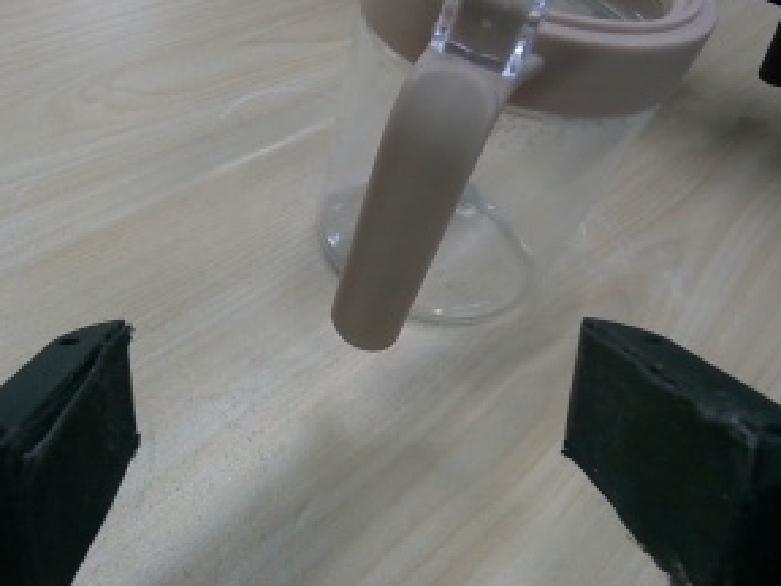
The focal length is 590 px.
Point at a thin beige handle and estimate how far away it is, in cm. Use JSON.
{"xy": [451, 96], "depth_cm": 10.3}
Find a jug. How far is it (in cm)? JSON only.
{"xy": [527, 71], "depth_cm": 11.2}
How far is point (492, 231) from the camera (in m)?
0.155
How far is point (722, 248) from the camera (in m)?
0.229
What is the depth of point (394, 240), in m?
0.120
